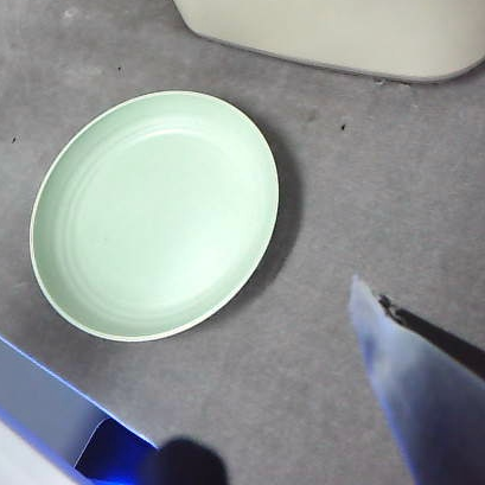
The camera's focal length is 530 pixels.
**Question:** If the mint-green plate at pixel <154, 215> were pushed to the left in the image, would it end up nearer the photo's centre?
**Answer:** no

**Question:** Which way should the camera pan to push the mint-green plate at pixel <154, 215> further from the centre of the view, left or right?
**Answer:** right

